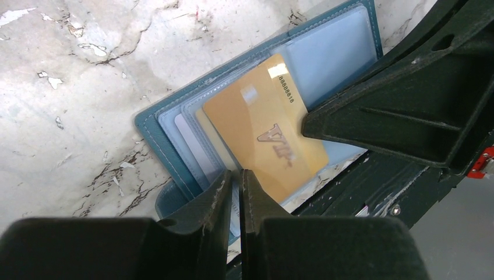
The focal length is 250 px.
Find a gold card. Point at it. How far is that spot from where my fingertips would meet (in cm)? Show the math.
Where the fingertips would meet: pixel (237, 175), depth ≈ 14.9 cm
Gold card: pixel (256, 112), depth ≈ 14.7 cm
Forward = object depth − fingertip depth = 14.7 − 14.9 = -0.2 cm
Right of the fingertips ≈ 1.1 cm
Down from the fingertips ≈ -3.7 cm
Distance = √(forward² + right² + down²) = √((-0.2)² + 1.1² + (-3.7)²) = 3.9 cm
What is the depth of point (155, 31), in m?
0.12
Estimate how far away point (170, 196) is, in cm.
14.5
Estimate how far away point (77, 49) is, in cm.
11.1
